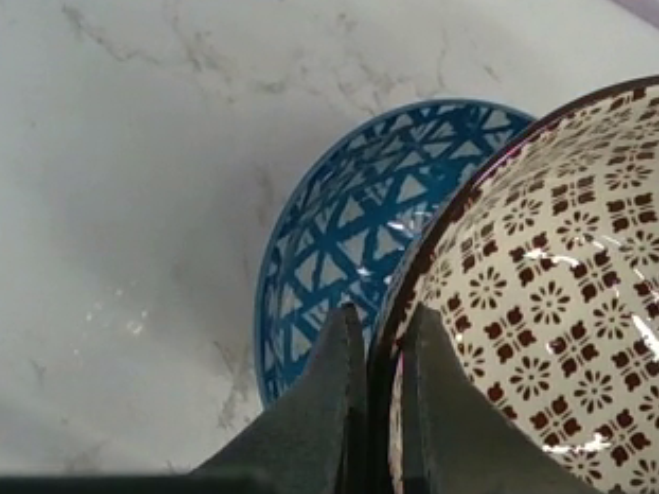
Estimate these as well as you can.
Prompt: Verify: the surface at (607, 251) has smaller depth from the camera than the surface at (32, 94). Answer yes or no.
Response: Yes

Prompt: Distance of the surface at (575, 406) from the lens? Tell me briefly.
Response: About 18.1 cm.

Prompt: Find the distance between the surface at (607, 251) and the surface at (475, 289). Tell me briefly.
Response: About 3.2 cm.

Prompt: Camera distance of the surface at (475, 289)? Tell me briefly.
Response: Its depth is about 17.3 cm.

